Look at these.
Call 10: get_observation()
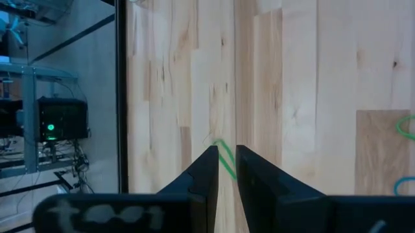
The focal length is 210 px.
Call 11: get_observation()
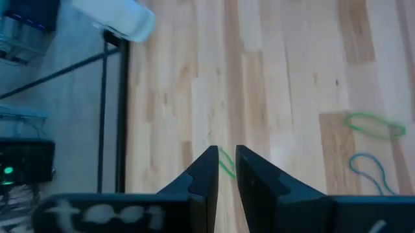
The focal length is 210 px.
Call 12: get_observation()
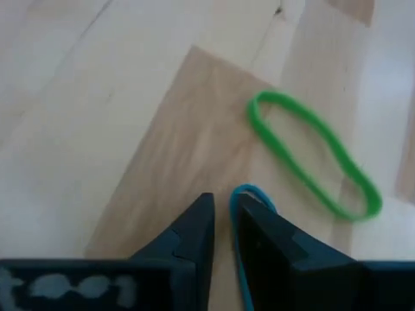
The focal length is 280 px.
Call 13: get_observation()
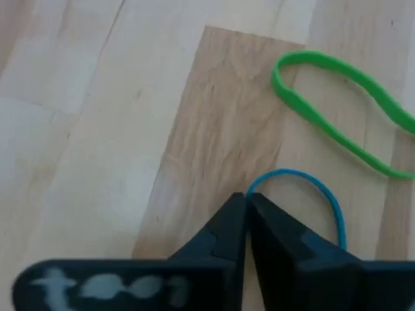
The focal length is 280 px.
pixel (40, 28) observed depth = 131 millimeters
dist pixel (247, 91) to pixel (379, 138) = 54 millimeters
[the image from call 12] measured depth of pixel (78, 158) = 93 millimeters
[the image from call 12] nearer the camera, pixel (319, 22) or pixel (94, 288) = pixel (94, 288)
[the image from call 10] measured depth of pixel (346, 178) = 253 millimeters
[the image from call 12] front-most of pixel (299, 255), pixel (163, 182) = pixel (299, 255)
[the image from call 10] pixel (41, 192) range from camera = 2712 millimeters
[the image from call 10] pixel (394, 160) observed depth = 226 millimeters
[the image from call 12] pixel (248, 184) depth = 106 millimeters
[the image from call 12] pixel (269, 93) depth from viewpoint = 119 millimeters
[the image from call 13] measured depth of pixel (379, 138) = 103 millimeters
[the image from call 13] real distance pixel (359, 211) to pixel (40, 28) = 156 millimeters
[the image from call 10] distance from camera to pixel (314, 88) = 273 millimeters
